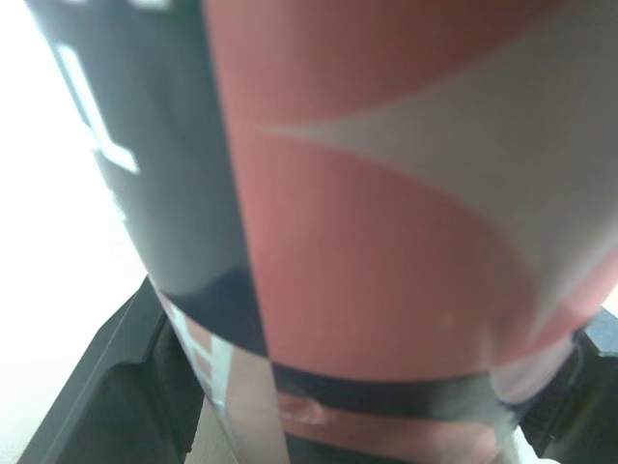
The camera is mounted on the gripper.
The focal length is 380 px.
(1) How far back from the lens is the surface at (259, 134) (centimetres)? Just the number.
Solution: 3.9
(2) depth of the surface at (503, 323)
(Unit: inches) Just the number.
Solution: 1.9
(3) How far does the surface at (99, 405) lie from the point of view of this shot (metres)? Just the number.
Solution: 0.055
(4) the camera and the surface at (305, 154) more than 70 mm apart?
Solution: No.
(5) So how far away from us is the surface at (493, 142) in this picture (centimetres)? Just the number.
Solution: 3.8
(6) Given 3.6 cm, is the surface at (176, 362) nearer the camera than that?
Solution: No.
